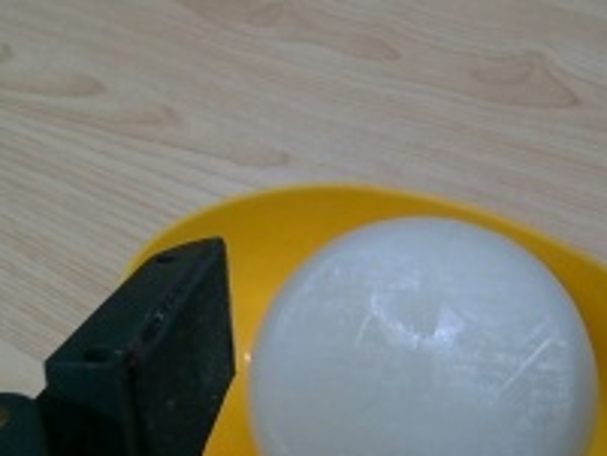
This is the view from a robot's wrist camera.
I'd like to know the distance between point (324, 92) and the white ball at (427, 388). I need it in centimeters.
15.3cm
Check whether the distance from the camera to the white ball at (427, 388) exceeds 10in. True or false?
false
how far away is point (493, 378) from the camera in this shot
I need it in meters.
Estimated at 0.108m.
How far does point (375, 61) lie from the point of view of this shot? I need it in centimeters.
Estimated at 24.4cm.
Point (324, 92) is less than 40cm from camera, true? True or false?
true
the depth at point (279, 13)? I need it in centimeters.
26.8cm or so.
